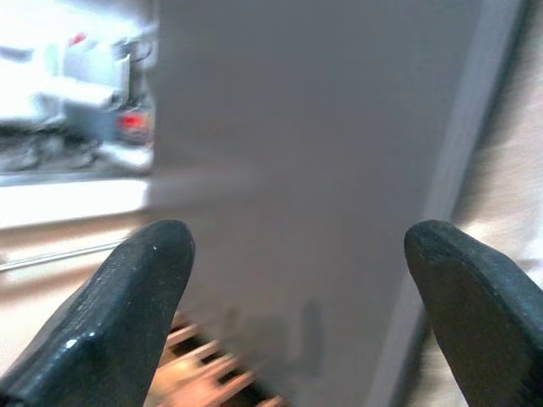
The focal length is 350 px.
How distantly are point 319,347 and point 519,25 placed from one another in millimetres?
283

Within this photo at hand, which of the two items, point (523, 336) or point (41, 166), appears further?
point (41, 166)

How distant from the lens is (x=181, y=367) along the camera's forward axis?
0.431 metres

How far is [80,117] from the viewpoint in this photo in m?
0.826

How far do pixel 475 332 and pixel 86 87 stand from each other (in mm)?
811

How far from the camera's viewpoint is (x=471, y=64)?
20.0cm

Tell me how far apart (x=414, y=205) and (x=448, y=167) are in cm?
3.4

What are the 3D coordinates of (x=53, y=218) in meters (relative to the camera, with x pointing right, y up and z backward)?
(-0.298, -0.017, -0.460)

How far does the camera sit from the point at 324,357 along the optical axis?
1.043ft

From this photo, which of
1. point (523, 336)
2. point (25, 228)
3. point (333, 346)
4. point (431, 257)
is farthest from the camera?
point (25, 228)

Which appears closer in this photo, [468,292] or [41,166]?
[468,292]

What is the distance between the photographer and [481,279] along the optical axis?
0.068m

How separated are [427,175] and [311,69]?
12.3 cm

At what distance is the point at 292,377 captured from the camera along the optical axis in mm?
354

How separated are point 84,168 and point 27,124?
35.1 centimetres

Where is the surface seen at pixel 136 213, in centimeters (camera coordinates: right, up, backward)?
(-21.5, -1.2, -53.3)

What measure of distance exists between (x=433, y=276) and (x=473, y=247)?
0.014 metres

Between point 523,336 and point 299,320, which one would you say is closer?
point 523,336

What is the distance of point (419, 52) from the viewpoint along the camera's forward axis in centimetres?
21.8

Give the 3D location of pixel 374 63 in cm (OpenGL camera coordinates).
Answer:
(7.0, 9.9, -23.9)

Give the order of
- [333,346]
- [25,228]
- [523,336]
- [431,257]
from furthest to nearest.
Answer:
[25,228] > [333,346] > [431,257] > [523,336]

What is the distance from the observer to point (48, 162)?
0.542 m

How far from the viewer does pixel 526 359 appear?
0.190ft
